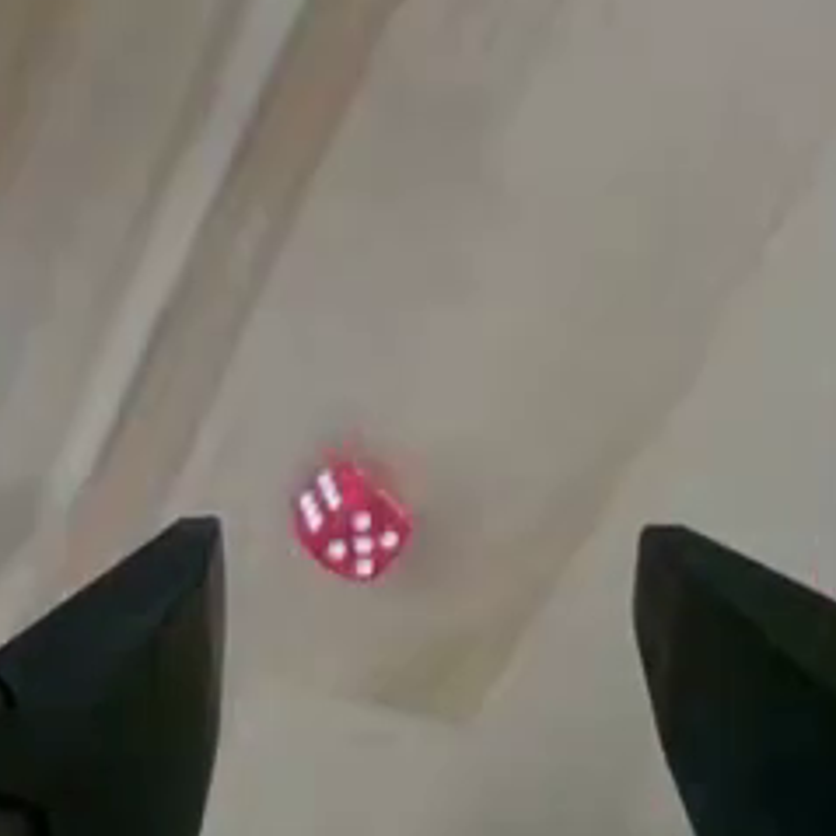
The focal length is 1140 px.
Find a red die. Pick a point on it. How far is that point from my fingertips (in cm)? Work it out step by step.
Where the fingertips would meet: pixel (428, 587), depth ≈ 11.0 cm
Red die: pixel (351, 519), depth ≈ 19.0 cm
Forward = object depth - fingertip depth = 19.0 - 11.0 = 8.0 cm
Right of the fingertips ≈ -0.5 cm
Down from the fingertips ≈ 0.3 cm
Total distance = √(forward² + right² + down²) = √(8.0² + (-0.5)² + 0.3²) = 8.0 cm
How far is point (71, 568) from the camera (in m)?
0.185
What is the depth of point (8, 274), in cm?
16.2
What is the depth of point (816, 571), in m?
0.228
